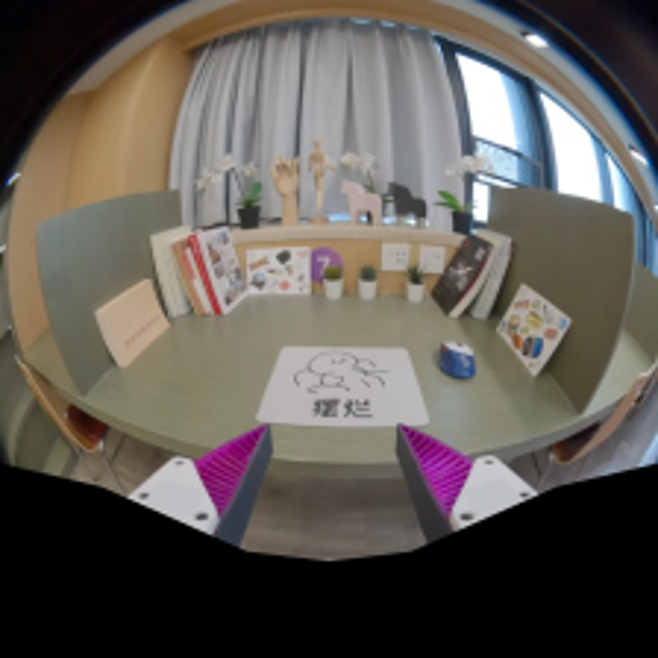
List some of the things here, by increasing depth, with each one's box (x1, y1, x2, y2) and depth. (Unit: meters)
- white sticker board: [256, 347, 429, 429]; 0.426 m
- blue computer mouse: [438, 341, 476, 379]; 0.429 m
- book: [496, 285, 573, 376]; 0.447 m
- beige notebook: [94, 279, 170, 367]; 0.483 m
- book: [470, 229, 514, 320]; 0.551 m
- white orchid plant: [435, 156, 494, 212]; 0.592 m
- book: [188, 232, 220, 314]; 0.603 m
- book: [432, 235, 494, 317]; 0.629 m
- book: [150, 226, 191, 317]; 0.673 m
- wooden mannequin figure: [270, 156, 300, 226]; 0.706 m
- book: [191, 226, 247, 314]; 0.710 m
- small potted plant: [405, 264, 426, 303]; 0.724 m
- small potted plant: [358, 264, 376, 300]; 0.745 m
- black horse figurine: [388, 182, 426, 220]; 0.750 m
- pink horse figurine: [341, 182, 382, 226]; 0.762 m
- small potted plant: [323, 264, 344, 300]; 0.763 m
- white orchid plant: [194, 153, 261, 209]; 0.771 m
- purple round sign: [311, 247, 344, 282]; 0.774 m
- wooden mannequin figure: [308, 141, 335, 220]; 0.785 m
- white sticker board: [247, 247, 311, 294]; 0.790 m

